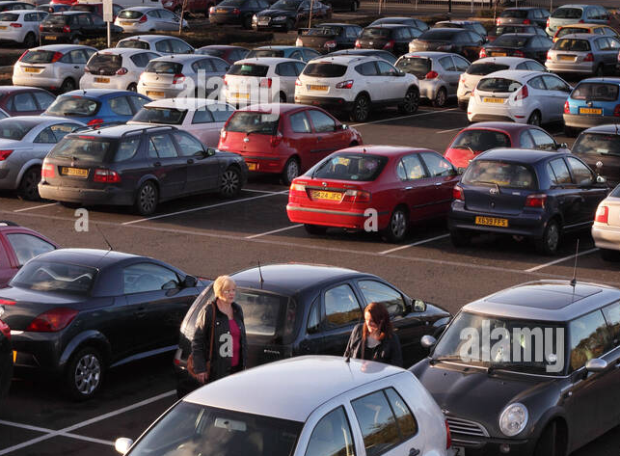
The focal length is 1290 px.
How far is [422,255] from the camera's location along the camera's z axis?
1857cm

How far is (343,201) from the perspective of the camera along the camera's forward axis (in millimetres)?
19102

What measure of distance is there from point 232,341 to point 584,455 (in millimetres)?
3085

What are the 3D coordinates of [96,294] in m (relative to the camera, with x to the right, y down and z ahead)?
(-2.04, 0.64, 12.36)

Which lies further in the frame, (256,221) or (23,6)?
(23,6)

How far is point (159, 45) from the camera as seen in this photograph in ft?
122

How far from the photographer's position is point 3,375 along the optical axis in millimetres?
11153

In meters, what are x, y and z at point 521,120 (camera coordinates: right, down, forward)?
(4.82, -2.45, 29.85)

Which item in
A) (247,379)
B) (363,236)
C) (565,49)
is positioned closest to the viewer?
(247,379)

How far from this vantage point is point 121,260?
12.8 metres

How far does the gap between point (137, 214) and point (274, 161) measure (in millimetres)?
3434

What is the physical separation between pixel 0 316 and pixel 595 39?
30.0 meters

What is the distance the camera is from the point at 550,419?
10.1 meters

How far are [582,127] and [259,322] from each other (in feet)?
61.9

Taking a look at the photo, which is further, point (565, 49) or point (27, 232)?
point (565, 49)

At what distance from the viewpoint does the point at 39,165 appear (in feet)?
72.6

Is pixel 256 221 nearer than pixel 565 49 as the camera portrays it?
Yes

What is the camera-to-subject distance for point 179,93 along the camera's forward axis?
30904mm

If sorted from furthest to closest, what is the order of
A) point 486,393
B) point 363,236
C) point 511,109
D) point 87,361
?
point 511,109 → point 363,236 → point 87,361 → point 486,393

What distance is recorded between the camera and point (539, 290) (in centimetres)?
1155

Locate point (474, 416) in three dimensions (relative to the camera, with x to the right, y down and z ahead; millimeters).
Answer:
(1252, 1436, 10102)

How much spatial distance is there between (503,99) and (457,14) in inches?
1406

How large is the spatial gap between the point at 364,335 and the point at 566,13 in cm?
4580
